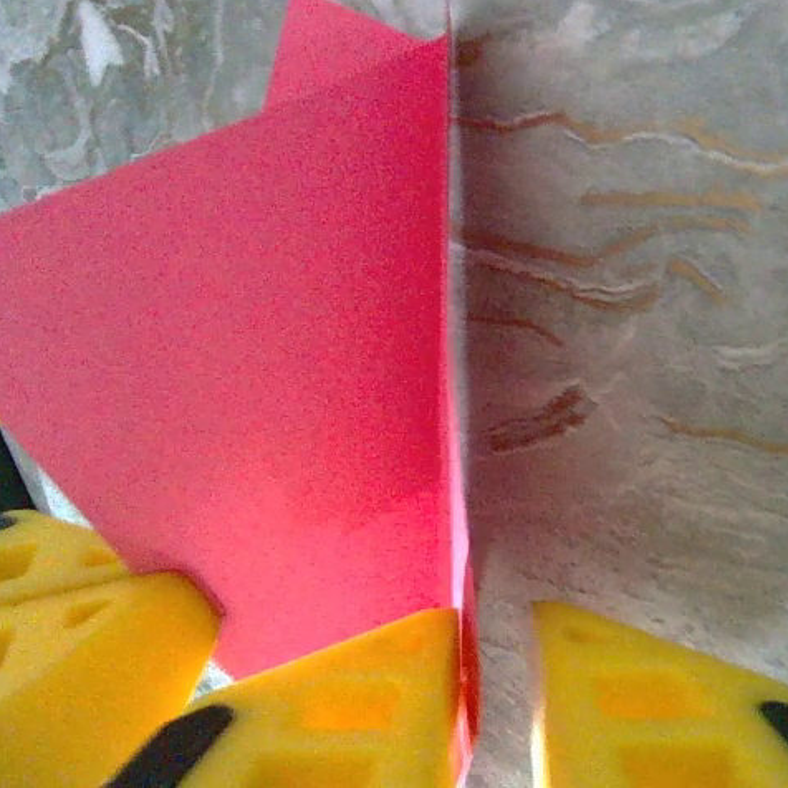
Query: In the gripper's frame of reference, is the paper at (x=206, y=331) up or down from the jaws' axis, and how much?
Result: up: 42 mm
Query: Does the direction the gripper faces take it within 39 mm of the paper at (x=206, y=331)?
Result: no
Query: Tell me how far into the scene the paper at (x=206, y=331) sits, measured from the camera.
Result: about 88 mm
